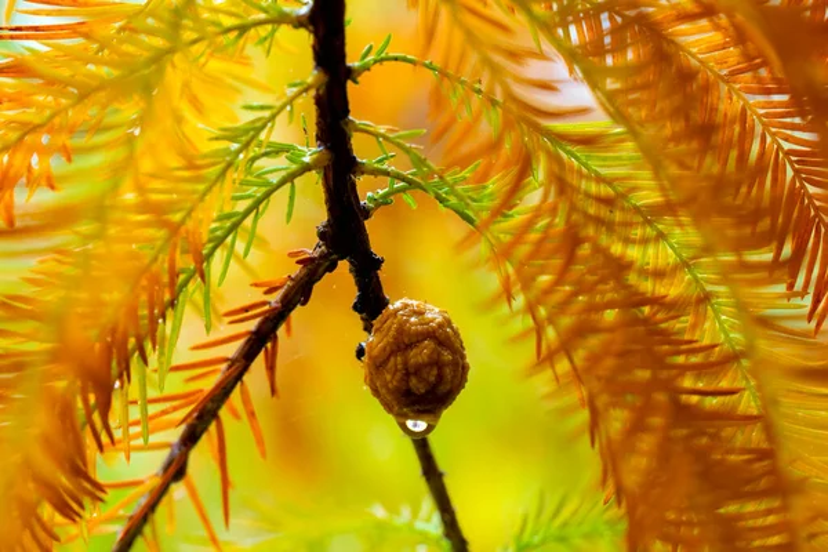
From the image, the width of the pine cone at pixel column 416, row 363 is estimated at 0.02 metres.
